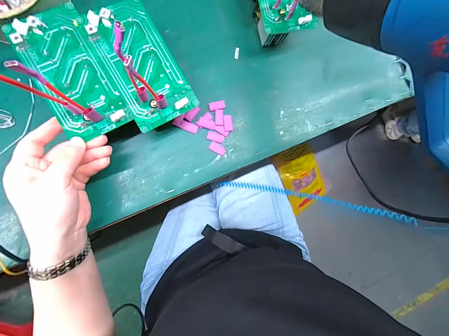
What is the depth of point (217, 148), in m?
0.313
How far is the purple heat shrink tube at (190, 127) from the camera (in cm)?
31.0
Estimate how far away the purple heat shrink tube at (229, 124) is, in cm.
32.0
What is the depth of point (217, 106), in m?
0.318
